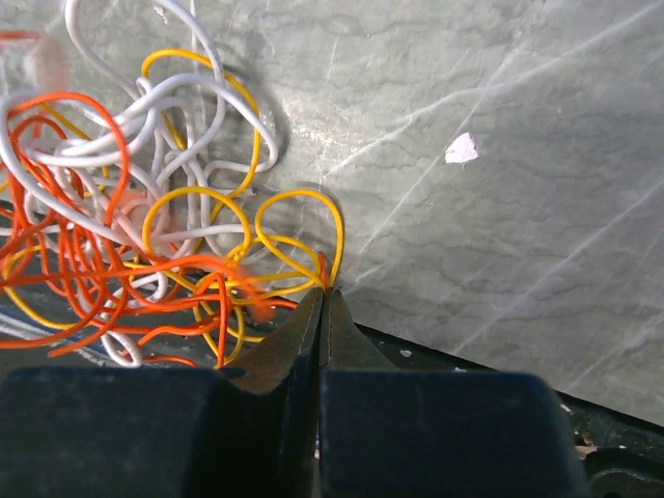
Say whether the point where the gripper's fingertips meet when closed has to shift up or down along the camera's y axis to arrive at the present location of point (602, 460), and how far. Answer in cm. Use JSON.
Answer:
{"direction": "down", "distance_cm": 6.0}

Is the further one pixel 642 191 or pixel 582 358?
pixel 582 358

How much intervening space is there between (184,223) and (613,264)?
14.6 cm

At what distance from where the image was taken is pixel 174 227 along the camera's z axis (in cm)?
15.4

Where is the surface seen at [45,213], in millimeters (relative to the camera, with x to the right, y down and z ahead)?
(-125, -14, 171)

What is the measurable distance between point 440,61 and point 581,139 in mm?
44

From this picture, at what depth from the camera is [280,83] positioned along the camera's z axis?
126mm

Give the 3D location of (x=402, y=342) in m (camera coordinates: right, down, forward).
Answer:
(0.023, 0.036, 0.155)

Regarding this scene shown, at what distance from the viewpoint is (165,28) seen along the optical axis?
12.9 cm

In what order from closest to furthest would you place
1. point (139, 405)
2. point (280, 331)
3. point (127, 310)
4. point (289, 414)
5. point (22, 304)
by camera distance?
point (139, 405) → point (289, 414) → point (280, 331) → point (127, 310) → point (22, 304)

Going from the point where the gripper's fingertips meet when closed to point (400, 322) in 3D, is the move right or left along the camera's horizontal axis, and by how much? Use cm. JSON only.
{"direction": "right", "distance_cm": 2.8}

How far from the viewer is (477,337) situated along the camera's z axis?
145 mm

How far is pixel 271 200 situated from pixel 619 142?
0.347 ft

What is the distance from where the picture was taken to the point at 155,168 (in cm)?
14.1

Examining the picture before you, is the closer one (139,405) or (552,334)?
(139,405)

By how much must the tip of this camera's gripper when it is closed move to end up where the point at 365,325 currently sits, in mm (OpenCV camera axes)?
(15, 11, 6)

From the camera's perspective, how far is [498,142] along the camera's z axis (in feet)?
0.383

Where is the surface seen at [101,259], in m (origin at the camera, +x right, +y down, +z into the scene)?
(-0.094, 0.005, 0.159)

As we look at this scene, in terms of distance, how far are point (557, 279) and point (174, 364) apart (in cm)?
16.5

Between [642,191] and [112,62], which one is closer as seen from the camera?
[642,191]

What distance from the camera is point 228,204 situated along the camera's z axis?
142mm

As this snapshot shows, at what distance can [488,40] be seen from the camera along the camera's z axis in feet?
0.352

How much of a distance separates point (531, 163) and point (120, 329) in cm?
17.3

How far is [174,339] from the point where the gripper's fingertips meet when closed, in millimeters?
82

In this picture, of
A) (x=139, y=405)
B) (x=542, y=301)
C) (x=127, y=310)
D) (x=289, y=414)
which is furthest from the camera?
(x=127, y=310)

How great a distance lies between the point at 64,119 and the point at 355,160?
0.349ft

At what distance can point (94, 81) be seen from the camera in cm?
14.3
